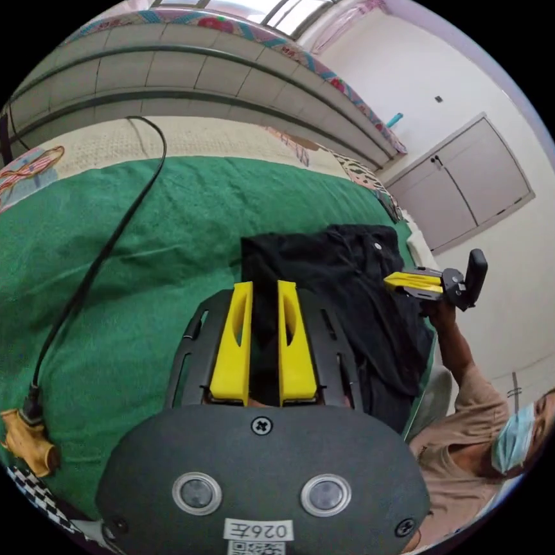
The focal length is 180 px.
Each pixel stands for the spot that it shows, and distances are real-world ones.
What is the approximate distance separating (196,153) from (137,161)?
0.422ft

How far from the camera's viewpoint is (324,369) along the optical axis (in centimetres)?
6.8

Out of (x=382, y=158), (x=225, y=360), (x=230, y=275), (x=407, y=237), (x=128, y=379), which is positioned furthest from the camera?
(x=382, y=158)

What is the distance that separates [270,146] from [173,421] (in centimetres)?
61.2

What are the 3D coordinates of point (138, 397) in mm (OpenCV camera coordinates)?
(-147, 126, 129)

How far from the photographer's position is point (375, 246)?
0.467m

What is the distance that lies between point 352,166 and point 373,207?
1.203 feet

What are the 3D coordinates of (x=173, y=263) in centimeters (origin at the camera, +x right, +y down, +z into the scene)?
(-13.4, -1.9, 20.9)

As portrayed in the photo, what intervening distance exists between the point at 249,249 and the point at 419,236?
1104mm

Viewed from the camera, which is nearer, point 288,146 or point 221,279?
point 221,279

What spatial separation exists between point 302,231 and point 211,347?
31.9 centimetres

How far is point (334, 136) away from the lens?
133.9cm

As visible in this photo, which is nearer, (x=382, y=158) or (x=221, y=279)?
(x=221, y=279)

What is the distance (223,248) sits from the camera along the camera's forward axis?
0.842 feet

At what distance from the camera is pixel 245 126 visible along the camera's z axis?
46.1 centimetres

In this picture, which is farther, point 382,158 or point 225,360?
point 382,158

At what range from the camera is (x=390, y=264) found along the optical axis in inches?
19.36

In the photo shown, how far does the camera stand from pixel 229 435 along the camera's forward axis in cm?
4.0

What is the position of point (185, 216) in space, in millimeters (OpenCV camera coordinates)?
(-129, -87, 228)

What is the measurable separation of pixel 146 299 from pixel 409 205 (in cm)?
304.1

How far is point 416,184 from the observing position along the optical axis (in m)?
1.932

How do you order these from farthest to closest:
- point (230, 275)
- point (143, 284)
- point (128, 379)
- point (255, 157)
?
point (255, 157), point (230, 275), point (143, 284), point (128, 379)

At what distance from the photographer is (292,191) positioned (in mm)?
379
